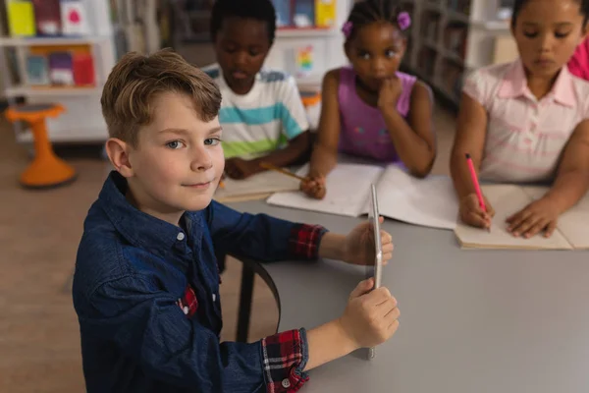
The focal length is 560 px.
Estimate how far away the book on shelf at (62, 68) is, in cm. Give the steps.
Edges: (61, 51), (61, 85)
True span: about 19.9 cm
Apparent span = 85 - 51 = 34 px
Distance = focal length * true span / apparent span = 560 * 19.9 / 34 = 327.8 cm
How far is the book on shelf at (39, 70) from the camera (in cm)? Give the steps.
Edges: (37, 54), (37, 85)
True span: about 18.1 cm
Apparent span = 85 - 54 = 31 px
Distance = focal length * true span / apparent span = 560 * 18.1 / 31 = 327.0 cm
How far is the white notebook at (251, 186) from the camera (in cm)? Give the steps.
Edges: (214, 195), (299, 181)
True span: about 18.9 cm
Apparent span = sqrt((299 - 214)^2 + (195 - 181)^2) = 86 px
Distance = focal length * true span / apparent span = 560 * 18.9 / 86 = 123.1 cm
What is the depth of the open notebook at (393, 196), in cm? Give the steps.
Edges: (268, 197), (456, 222)
True span: about 39.4 cm
Apparent span = sqrt((456 - 268)^2 + (222 - 197)^2) = 190 px
Distance = focal length * true span / apparent span = 560 * 39.4 / 190 = 116.1 cm
